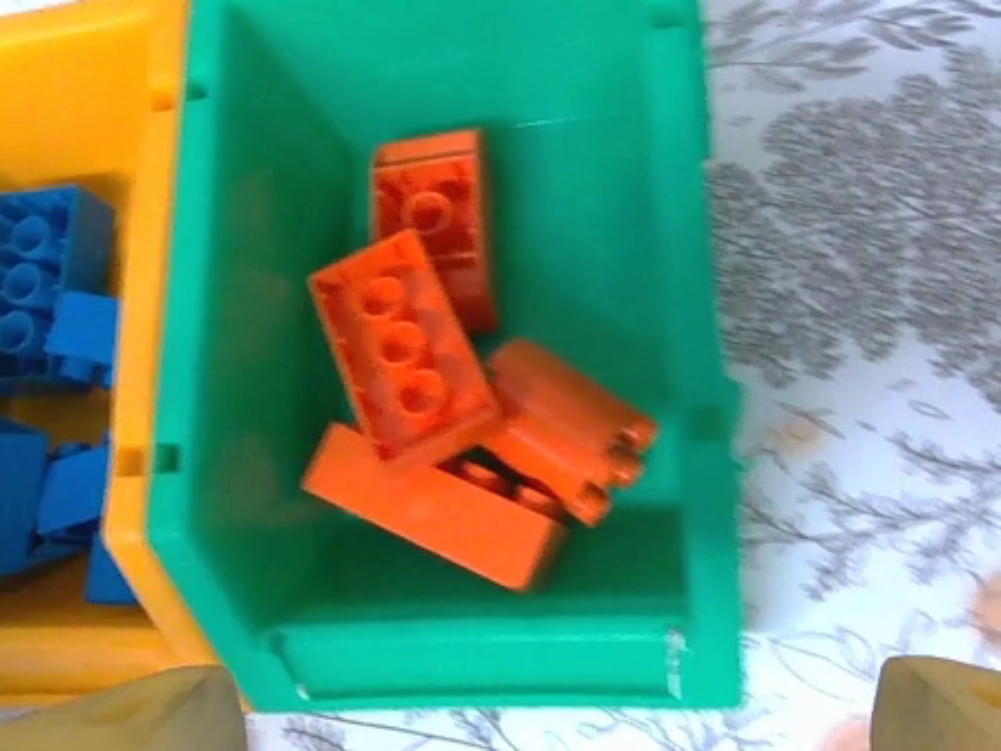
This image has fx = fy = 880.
1. After rotating the image 180 degrees, would the orange lego near <418, 392> be shown lower than the blue lego near <52, 235>?
No.
2. Which way should the camera turn, right or left, for the blue lego near <52, 235> to still be visible after whatever is at the centre of the current view has left the frame?
Left.
